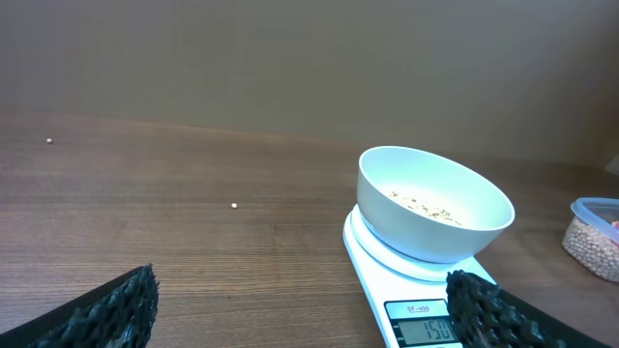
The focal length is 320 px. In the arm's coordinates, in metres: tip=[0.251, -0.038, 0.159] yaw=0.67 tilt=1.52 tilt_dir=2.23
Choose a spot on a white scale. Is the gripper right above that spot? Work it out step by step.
White scale: at (402, 280)
Going straight down, the gripper lands: below the image
Offset right in the image ~ 0.121 m
Offset up in the image ~ 0.156 m
Image right, in the arm's axes = (cos(yaw), sin(yaw)) = (cos(0.67), sin(0.67)) = (0.784, 0.621)
Image up, in the arm's axes = (-sin(yaw), cos(yaw)) = (-0.621, 0.784)
Move = offset right * image right + offset up * image up = 0.121 * (0.784, 0.621) + 0.156 * (-0.621, 0.784) = (-0.002, 0.197) m
Target = tip + move = (0.251, -0.038) + (-0.002, 0.197) = (0.249, 0.159) m
Distance to move = sqrt((-0.002)**2 + 0.197**2) = 0.197 m
Lined up (within 0.02 m)? 0.197 >= 0.02, so no
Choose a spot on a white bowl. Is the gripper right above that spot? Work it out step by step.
White bowl: at (407, 170)
Going straight down, the gripper lands: below the image
Offset right in the image ~ 0.149 m
Offset up in the image ~ 0.304 m
Image right, in the arm's axes = (cos(yaw), sin(yaw)) = (cos(0.67), sin(0.67)) = (0.784, 0.621)
Image up, in the arm's axes = (-sin(yaw), cos(yaw)) = (-0.621, 0.784)
Move = offset right * image right + offset up * image up = 0.149 * (0.784, 0.621) + 0.304 * (-0.621, 0.784) = (-0.072, 0.331) m
Target = tip + move = (0.251, -0.038) + (-0.072, 0.331) = (0.179, 0.293) m
Distance to move = sqrt((-0.072)**2 + 0.331**2) = 0.339 m
Lined up (within 0.02 m)? 0.339 >= 0.02, so no
